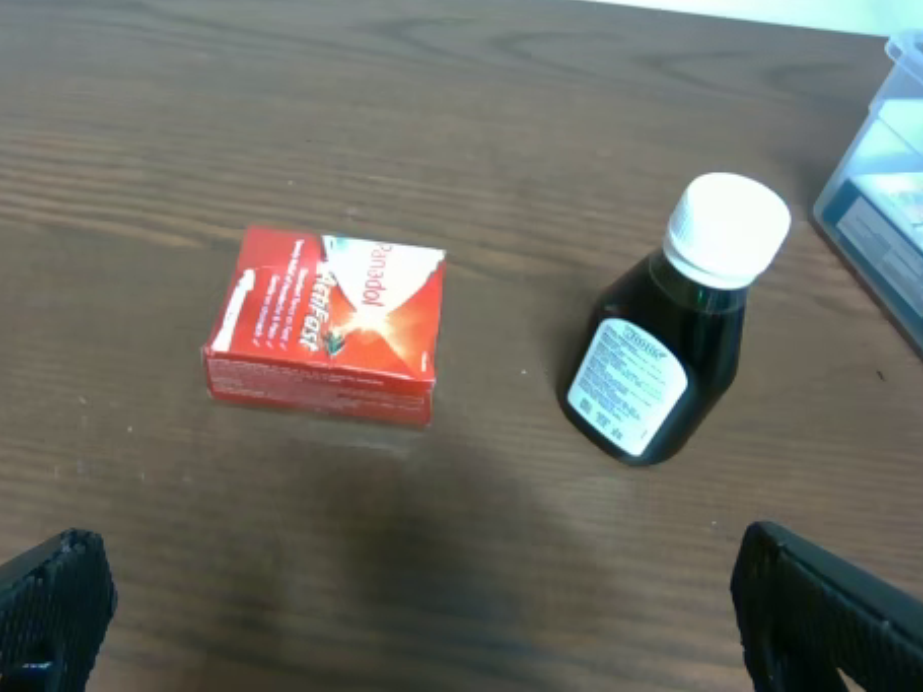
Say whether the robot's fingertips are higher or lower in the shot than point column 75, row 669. higher
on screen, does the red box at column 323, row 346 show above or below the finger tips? above
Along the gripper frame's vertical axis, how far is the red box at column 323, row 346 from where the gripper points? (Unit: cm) 4.0 cm down
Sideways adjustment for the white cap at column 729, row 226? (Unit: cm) 9.0 cm to the right
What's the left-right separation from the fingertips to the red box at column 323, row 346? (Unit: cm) 3.0 cm to the left
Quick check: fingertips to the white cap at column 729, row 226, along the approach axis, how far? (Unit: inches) approx. 4.2 in
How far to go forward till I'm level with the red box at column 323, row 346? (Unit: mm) approx. 144 mm
